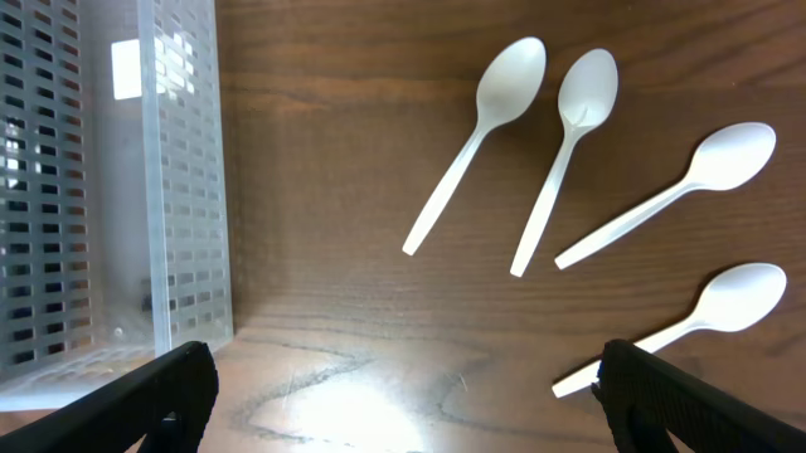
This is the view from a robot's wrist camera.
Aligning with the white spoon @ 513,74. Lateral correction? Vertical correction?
That's 7.5 cm right and 4.9 cm up.
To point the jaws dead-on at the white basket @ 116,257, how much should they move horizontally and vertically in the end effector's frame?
Move the gripper 21.1 cm left and 7.6 cm down.
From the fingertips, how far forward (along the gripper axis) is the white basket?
19.1 cm.
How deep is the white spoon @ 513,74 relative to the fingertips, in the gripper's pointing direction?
Something like 22.1 cm.
